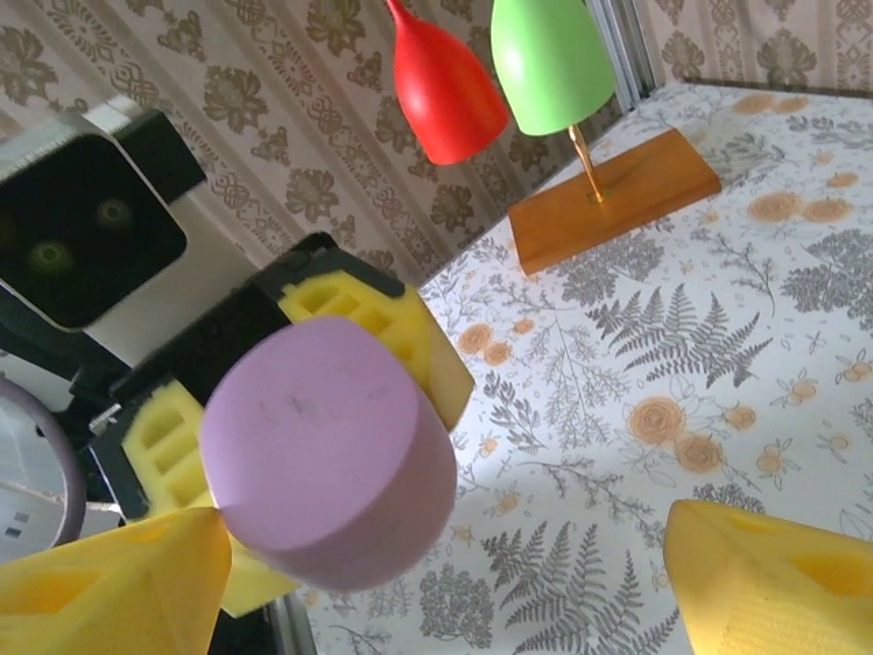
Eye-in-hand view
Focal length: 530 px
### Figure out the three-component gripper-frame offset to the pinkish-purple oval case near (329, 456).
left: 0.8 inches, up: 0.6 inches, forward: 0.0 inches

